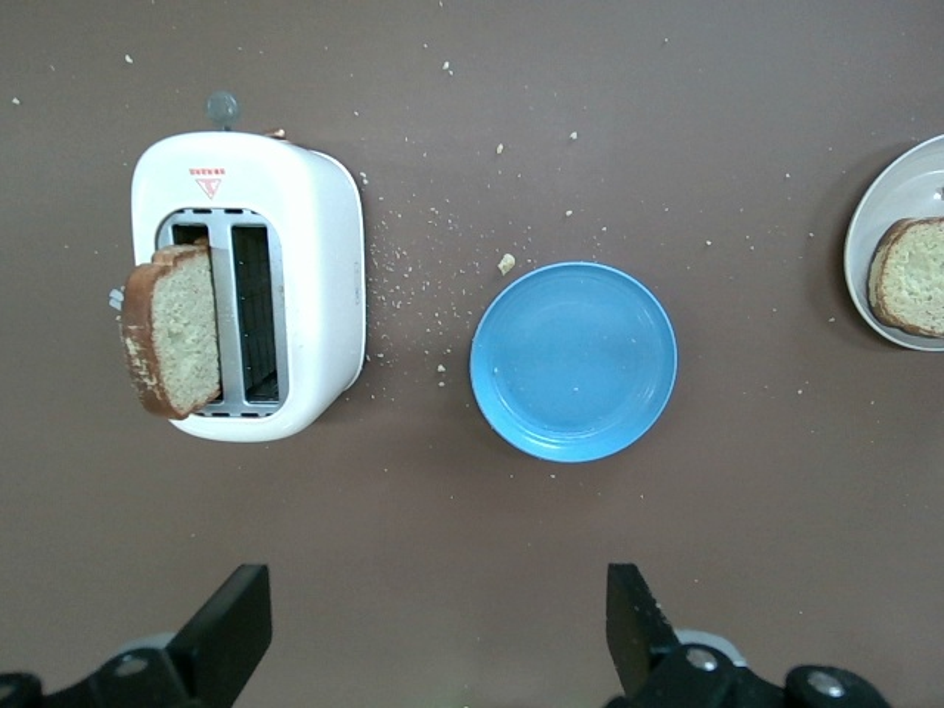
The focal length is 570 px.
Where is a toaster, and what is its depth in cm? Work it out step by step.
Pixel: (273, 205)
Edges: (245, 134), (252, 440)
Apparent size = √((252 − 245)² + (440 − 134)²) = 306 px
Real size ≈ 21.5 cm
Distance = focal length × real size / apparent size = 570 × 21.5 / 306 = 40.0 cm
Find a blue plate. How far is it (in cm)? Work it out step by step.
Pixel: (575, 354)
Edges: (471, 362), (676, 362)
Apparent size = 676 − 471 = 205 px
Real size ≈ 19.6 cm
Distance = focal length × real size / apparent size = 570 × 19.6 / 205 = 54.5 cm
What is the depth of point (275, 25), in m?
0.503
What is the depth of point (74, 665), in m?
0.664
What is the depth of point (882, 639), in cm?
63.8
